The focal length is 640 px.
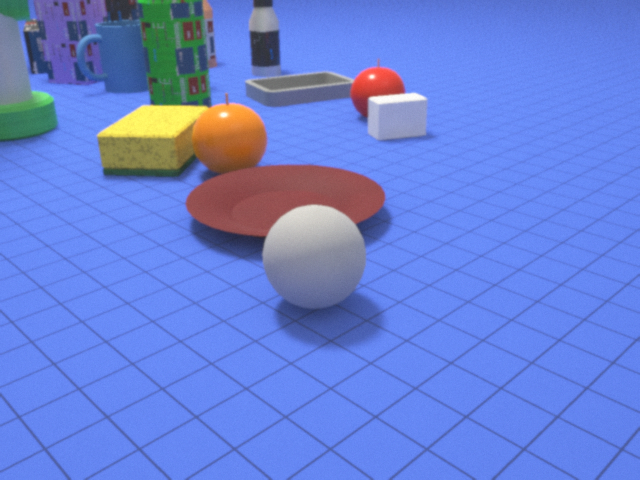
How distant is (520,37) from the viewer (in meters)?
1.335

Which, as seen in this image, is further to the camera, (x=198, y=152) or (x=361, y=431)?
(x=198, y=152)

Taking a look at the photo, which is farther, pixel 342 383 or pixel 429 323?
pixel 429 323

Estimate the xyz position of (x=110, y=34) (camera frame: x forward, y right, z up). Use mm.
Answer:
(856, -280, 274)

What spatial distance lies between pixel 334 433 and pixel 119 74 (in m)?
0.739

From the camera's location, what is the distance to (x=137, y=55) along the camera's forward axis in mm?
875

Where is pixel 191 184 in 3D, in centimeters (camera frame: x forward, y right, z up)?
(54.7, -10.9, 4.7)

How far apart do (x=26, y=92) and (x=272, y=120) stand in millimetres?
267

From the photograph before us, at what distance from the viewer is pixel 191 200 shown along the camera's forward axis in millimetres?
470

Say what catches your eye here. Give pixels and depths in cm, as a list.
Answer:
- bottle (264,40): 96.1 cm
- tray (298,93): 80.7 cm

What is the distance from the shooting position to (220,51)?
1225mm

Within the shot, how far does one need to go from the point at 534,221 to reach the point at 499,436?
23.6 centimetres

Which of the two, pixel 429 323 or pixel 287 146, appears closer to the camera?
pixel 429 323

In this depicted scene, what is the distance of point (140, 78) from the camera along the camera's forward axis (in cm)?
88.8

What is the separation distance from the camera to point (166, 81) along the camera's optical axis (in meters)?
0.724

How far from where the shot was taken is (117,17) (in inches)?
38.79

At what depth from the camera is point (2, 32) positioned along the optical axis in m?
0.655

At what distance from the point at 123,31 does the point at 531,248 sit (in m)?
0.654
